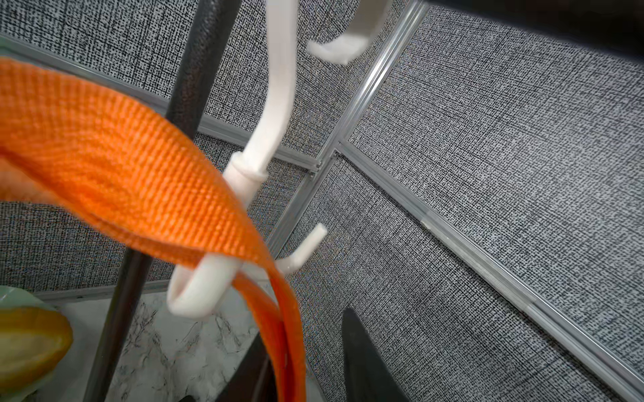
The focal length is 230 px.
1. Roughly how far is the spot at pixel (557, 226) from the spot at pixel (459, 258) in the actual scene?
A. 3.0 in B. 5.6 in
B. 5.6 in
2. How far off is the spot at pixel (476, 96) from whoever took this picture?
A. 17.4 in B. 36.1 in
A. 17.4 in
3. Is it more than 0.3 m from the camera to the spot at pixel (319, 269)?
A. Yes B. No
A. Yes
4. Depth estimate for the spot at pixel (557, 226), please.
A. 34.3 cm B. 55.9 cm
A. 34.3 cm
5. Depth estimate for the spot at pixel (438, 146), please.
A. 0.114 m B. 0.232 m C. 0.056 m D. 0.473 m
D. 0.473 m
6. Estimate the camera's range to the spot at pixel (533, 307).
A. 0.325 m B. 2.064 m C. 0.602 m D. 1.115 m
A. 0.325 m
